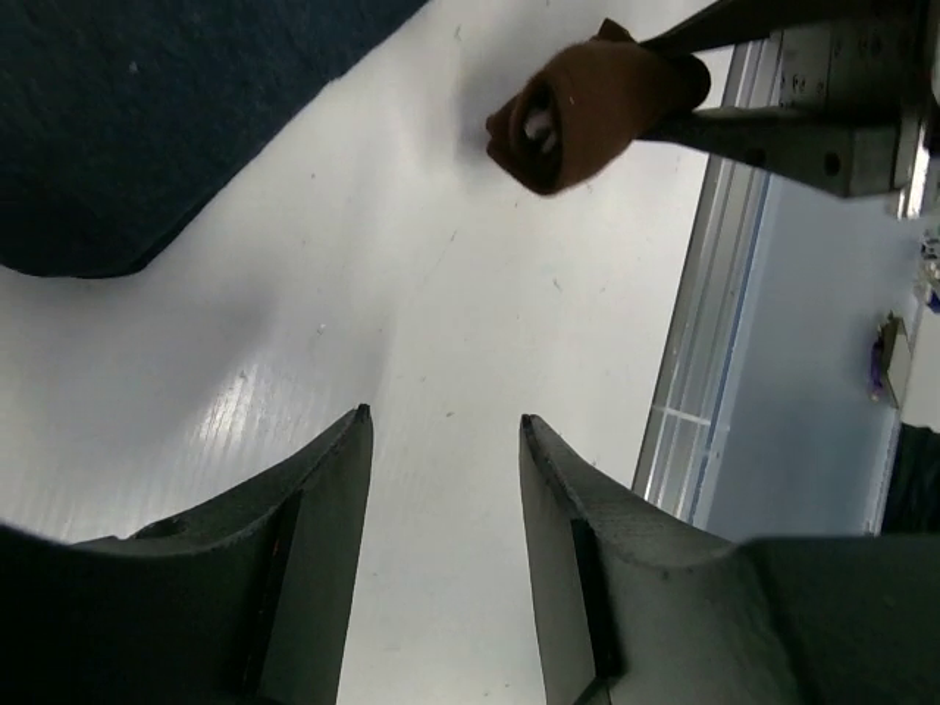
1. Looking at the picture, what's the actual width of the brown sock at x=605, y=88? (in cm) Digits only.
4.0
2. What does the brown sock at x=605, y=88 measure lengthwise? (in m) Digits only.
0.070
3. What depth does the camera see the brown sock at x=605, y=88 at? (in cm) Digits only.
19.4
